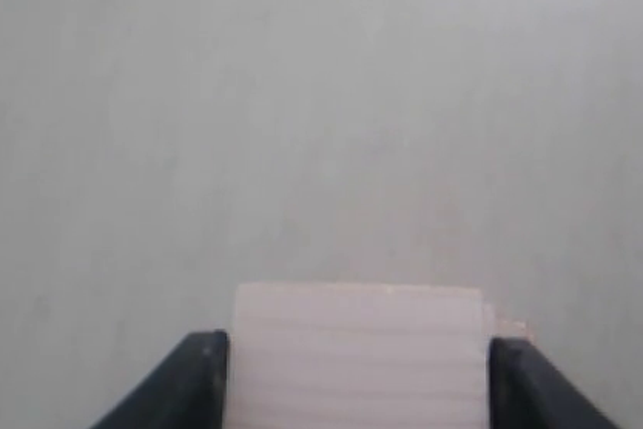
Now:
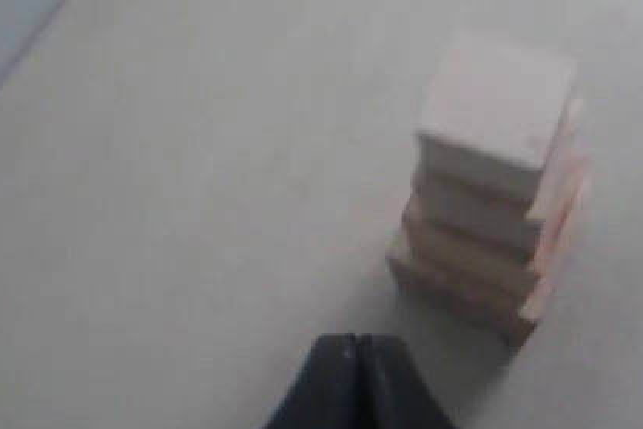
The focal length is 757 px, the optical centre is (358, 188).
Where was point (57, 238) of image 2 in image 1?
out of view
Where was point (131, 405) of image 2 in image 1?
out of view
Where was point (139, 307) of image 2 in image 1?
out of view
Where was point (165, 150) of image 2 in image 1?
out of view
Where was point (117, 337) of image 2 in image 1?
out of view
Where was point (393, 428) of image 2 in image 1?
on the gripper
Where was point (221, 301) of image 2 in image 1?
out of view
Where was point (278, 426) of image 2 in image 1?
on the gripper
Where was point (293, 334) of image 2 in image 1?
out of view
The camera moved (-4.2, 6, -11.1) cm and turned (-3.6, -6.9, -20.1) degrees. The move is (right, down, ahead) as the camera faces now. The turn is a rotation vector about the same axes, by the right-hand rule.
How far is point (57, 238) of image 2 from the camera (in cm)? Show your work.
Same point in image 1: out of view, so can't triangulate
Estimated depth ≈ 48.5 cm
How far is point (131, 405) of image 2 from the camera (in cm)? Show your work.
Same point in image 1: out of view, so can't triangulate
Estimated depth ≈ 44.5 cm
